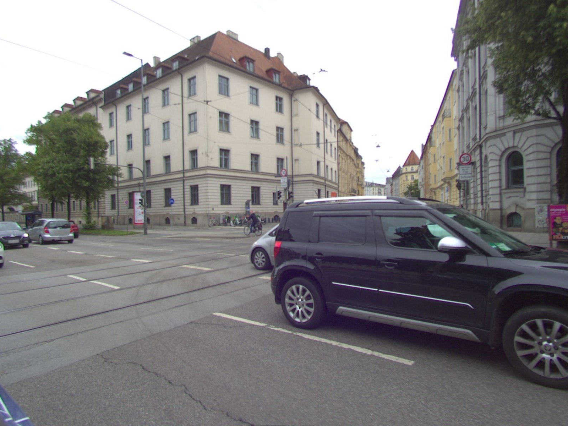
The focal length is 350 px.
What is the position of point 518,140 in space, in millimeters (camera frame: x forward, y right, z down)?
(21266, 13820, -4196)

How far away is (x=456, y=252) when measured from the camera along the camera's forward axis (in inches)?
163

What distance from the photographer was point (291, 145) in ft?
165

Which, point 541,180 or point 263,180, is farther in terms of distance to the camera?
point 263,180

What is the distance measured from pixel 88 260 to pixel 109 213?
146 feet

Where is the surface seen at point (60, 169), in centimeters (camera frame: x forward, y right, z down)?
(3524, -2263, -426)

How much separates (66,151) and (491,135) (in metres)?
39.2

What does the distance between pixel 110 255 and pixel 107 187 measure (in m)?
26.4

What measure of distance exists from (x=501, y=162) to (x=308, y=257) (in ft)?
75.4

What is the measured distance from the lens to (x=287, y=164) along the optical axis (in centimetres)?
4991

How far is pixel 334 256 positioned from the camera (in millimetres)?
4269

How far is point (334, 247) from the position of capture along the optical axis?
4.27 meters

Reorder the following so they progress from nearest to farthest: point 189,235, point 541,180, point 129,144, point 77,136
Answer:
point 541,180 → point 189,235 → point 77,136 → point 129,144

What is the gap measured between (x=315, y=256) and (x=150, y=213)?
45.8m

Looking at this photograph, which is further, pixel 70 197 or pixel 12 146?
pixel 12 146

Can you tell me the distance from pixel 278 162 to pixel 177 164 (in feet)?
44.8

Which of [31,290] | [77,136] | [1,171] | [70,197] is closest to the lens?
[31,290]

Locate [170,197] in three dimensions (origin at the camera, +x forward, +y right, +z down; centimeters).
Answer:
(4337, -1399, -185)

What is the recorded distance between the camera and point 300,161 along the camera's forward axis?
163ft

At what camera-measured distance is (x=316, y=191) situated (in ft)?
167

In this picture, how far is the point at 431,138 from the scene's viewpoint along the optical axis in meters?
73.1

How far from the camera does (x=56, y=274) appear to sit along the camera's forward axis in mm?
10151

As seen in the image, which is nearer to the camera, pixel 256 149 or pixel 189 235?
pixel 189 235
